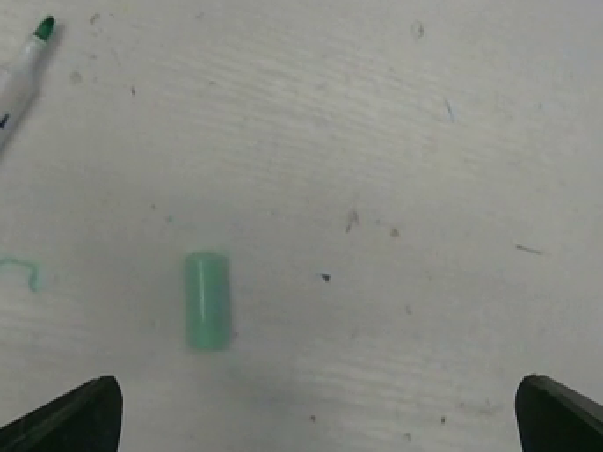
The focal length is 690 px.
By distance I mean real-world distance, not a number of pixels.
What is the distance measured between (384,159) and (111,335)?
0.105 m

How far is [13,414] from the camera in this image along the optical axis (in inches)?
8.73

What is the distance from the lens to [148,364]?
8.87 inches

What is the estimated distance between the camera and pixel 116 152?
0.220 m

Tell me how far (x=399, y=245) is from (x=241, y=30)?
85mm

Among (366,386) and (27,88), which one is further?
(366,386)

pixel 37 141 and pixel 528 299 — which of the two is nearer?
pixel 37 141

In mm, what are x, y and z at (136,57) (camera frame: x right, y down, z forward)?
(-51, -52, 219)

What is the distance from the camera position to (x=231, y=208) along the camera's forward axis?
22.5cm

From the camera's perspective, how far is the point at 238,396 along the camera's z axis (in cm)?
22.9

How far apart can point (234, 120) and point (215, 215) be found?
0.031m

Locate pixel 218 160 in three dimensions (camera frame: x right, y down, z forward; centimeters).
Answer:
(-2.6, -2.0, 22.3)

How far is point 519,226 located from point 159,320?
0.411 feet

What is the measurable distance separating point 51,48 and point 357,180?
0.336ft

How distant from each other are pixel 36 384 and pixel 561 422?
0.168 m

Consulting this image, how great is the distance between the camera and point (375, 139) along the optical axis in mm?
228

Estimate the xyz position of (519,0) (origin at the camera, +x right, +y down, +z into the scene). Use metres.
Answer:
(0.071, -0.074, 0.230)

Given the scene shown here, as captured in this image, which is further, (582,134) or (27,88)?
(582,134)

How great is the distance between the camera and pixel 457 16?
22.8 cm

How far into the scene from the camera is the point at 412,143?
0.753 feet

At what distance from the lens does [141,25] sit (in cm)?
21.8
